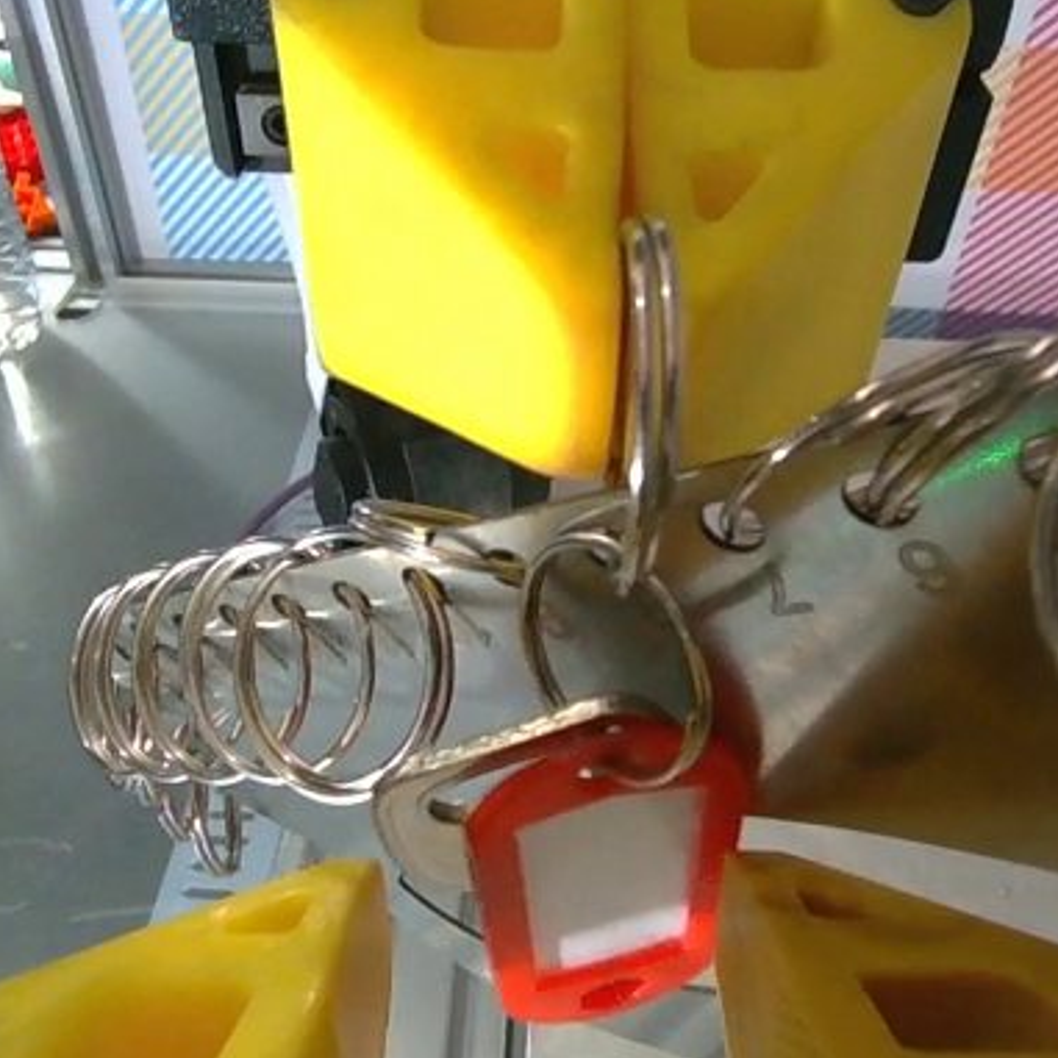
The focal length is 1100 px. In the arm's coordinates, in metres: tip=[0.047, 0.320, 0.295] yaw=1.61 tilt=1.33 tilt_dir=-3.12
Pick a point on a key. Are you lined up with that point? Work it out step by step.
Key: pixel (603, 853)
Going straight down, the gripper lands: below the image
Error right in the image ≈ 0.005 m
Error up in the image ≈ 0.005 m
Image right, in the arm's axes = (cos(yaw), sin(yaw)) = (cos(1.61), sin(1.61)) = (-0.039, 0.999)
Image up, in the arm's axes = (-sin(yaw), cos(yaw)) = (-0.999, -0.039)
Move = error right * image right + error up * image up = 0.005 * (-0.039, 0.999) + 0.005 * (-0.999, -0.039) = (-0.005, 0.005) m
Goal = tip + move = (0.047, 0.320) + (-0.005, 0.005) = (0.042, 0.325) m
Distance to move = sqrt((-0.005)^2 + 0.005^2) = 0.007 m
Lined up (within 0.02 m)? 0.007 < 0.02, so yes
